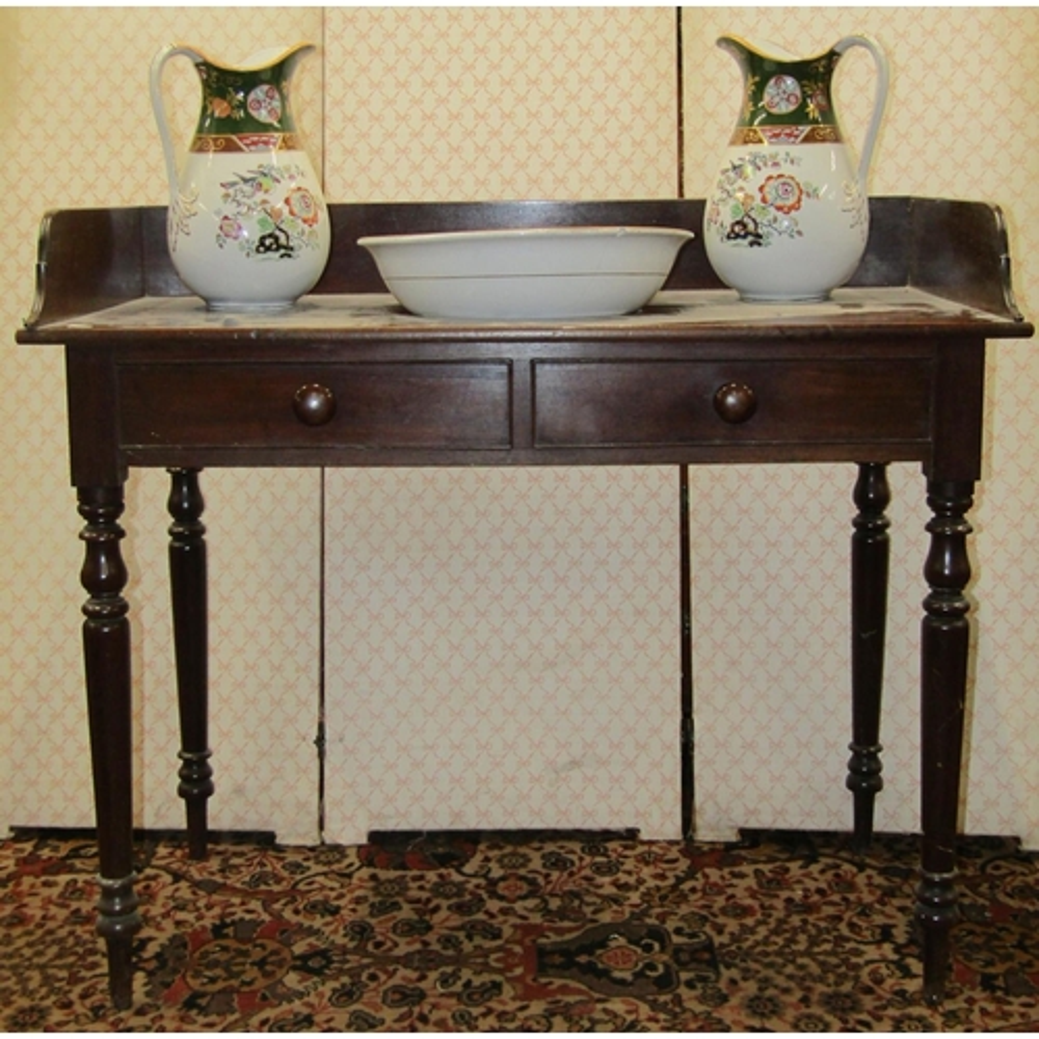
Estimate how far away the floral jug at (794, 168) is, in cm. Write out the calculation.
Edges: (839, 39), (819, 300)
True size: about 29.6 cm
Size in the image = sqrt((839 - 819)^2 + (300 - 39)^2) = 262 px
Focal length: about 1470 px
Distance from the camera = focal length * true size / size in the image = 1470 * 29.6 / 262 = 166.1 cm
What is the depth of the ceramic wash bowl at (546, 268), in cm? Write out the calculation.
Edges: (359, 246), (693, 237)
True size: about 34.6 cm
Size in the image = sqrt((693 - 359)^2 + (246 - 237)^2) = 334 px
Distance from the camera = focal length * true size / size in the image = 1470 * 34.6 / 334 = 152.3 cm
